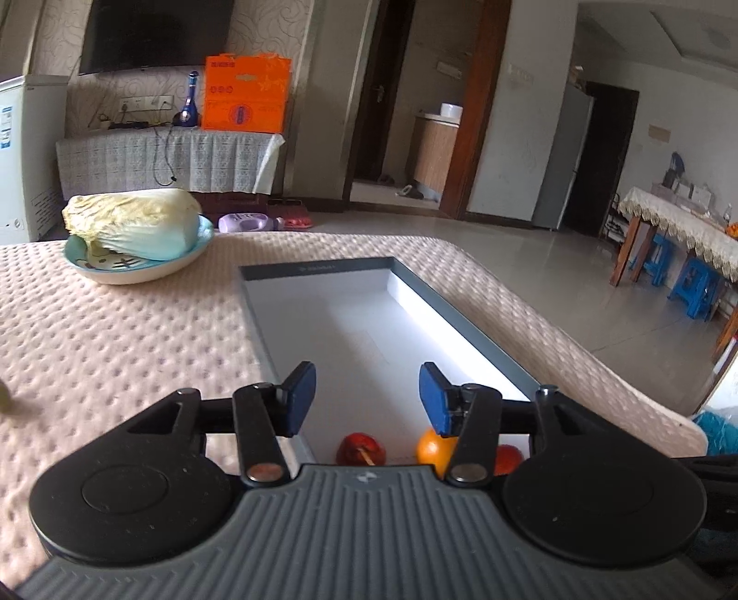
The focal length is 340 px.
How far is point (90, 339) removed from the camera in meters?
0.228

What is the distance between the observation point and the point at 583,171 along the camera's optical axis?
3130 millimetres

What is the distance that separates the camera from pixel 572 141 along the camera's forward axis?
2.649 metres

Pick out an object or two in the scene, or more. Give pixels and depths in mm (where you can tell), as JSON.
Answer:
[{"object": "napa cabbage", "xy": [134, 222], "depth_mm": 311}, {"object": "red fruit", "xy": [361, 449], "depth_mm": 171}, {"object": "plate", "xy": [139, 270], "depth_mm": 287}, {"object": "box", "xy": [323, 273], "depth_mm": 349}, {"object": "orange fruit", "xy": [434, 450]}]

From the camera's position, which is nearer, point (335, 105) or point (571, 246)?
point (335, 105)

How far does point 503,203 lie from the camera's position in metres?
2.719

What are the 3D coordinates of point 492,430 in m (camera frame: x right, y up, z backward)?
(0.030, -0.034, -0.075)

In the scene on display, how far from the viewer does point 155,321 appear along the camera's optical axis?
272 mm

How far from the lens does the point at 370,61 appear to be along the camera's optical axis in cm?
177.7

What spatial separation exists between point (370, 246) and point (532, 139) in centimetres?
267.9

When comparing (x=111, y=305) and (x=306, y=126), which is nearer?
(x=111, y=305)

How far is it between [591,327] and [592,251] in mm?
1834

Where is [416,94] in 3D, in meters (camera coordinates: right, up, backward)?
(0.490, 1.993, -3.115)

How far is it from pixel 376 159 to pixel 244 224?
85.09 inches

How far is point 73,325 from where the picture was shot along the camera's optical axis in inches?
9.23

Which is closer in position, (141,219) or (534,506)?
(534,506)

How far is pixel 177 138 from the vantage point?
1313mm

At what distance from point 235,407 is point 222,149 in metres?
1.636
